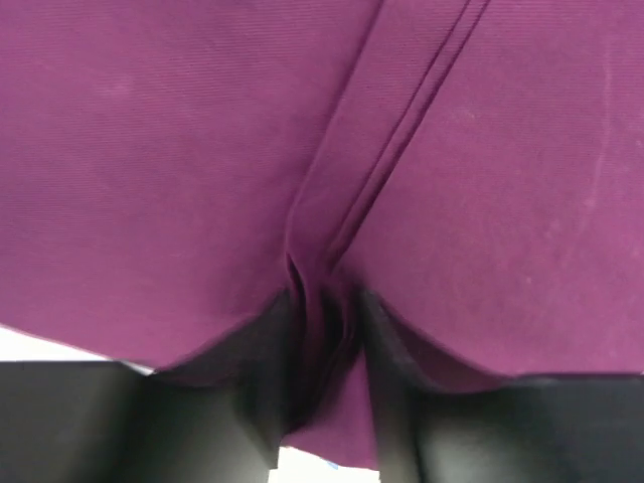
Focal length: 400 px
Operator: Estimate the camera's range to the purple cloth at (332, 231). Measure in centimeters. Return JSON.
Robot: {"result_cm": 13}
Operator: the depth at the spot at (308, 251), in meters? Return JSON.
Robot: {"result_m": 0.13}
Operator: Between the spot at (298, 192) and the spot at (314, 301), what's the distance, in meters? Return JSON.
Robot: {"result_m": 0.04}
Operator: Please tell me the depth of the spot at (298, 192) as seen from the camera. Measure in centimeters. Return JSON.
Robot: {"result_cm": 13}
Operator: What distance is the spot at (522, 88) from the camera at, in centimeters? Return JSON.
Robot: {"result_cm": 11}
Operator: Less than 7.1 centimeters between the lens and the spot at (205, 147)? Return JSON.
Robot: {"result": false}
